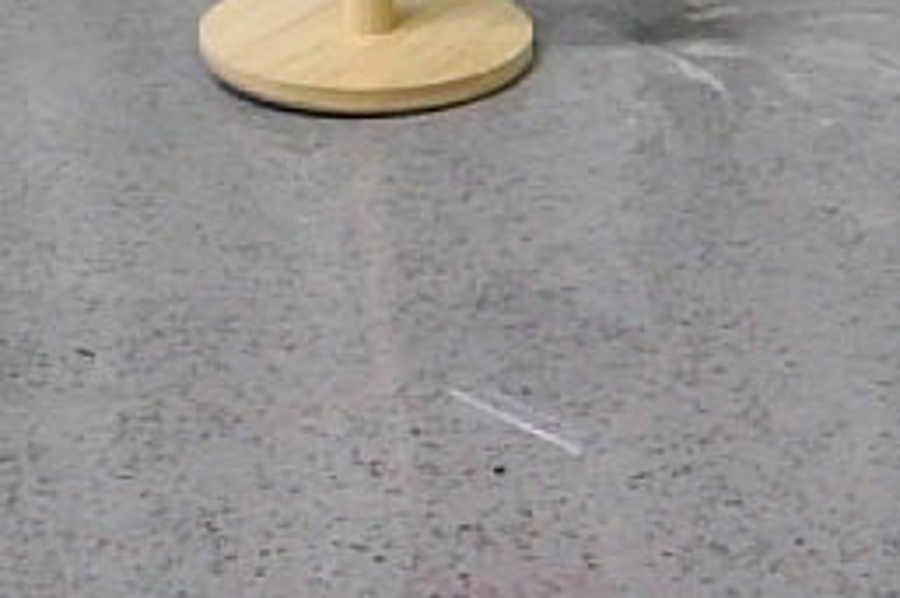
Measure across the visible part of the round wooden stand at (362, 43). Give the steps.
True span ≈ 12.3 cm
Edge pixels: (201, 43), (530, 43)
Span in pixels = 530 − 201 = 329 px
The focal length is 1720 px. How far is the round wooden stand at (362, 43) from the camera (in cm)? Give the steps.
Depth = focal length × true span ÷ span in pixels = 1720 × 12.3 ÷ 329 = 64.3 cm
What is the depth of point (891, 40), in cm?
67.8
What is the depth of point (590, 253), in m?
0.512
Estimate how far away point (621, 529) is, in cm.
38.3
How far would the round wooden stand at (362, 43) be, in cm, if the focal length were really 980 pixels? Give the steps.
Depth = focal length × true span ÷ span in pixels = 980 × 12.3 ÷ 329 = 36.6 cm
